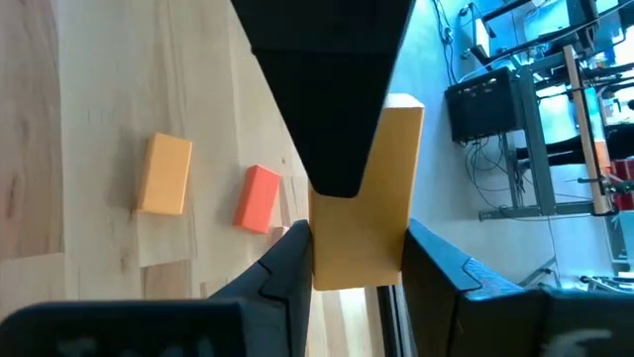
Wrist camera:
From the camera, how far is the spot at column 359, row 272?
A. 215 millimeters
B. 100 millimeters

B

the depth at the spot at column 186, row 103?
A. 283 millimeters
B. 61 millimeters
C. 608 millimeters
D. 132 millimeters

A

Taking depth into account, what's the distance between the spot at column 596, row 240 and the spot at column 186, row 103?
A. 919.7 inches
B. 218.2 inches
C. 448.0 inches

B

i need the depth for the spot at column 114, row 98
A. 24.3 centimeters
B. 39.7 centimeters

A

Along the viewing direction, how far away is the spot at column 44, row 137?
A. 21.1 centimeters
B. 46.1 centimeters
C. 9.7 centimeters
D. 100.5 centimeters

A

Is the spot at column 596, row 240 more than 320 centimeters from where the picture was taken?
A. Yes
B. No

A

